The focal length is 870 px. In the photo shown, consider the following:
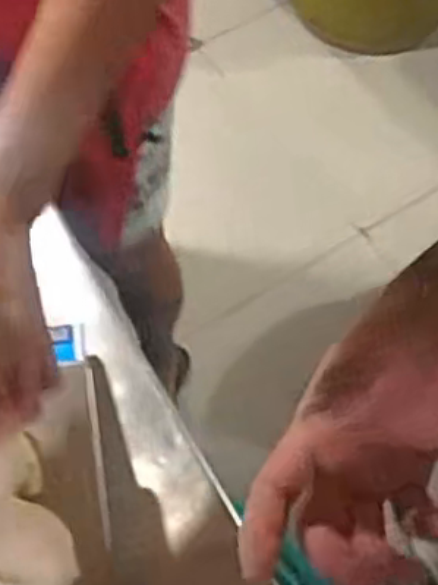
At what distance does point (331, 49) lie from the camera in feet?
6.161

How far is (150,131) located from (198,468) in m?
0.424

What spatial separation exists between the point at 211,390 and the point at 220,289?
217mm

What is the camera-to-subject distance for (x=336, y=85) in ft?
6.096

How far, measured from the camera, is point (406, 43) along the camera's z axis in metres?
1.881

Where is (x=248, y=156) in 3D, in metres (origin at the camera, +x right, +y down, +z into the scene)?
(0.060, -0.283, 1.794)

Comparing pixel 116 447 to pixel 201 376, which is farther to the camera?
pixel 201 376

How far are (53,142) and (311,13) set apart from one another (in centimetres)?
141.4

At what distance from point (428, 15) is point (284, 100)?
0.378 m

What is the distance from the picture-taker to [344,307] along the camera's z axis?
62.79 inches

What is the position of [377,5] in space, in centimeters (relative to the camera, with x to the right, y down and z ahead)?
(33.6, -61.3, 184.5)

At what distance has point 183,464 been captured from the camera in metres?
0.686

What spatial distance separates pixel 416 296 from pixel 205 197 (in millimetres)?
1293

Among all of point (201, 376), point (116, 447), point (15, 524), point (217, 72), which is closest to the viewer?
point (15, 524)

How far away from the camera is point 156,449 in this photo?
68.8 cm

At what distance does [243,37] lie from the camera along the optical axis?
1.856 metres

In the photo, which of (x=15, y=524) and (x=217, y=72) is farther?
(x=217, y=72)

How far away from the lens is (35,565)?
0.533 metres

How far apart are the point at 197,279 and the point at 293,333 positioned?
0.219 metres

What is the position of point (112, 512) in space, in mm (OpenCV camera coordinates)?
(-80, 164, 657)

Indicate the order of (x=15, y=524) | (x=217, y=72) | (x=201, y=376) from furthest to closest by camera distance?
(x=217, y=72), (x=201, y=376), (x=15, y=524)

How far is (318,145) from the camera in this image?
1.800m
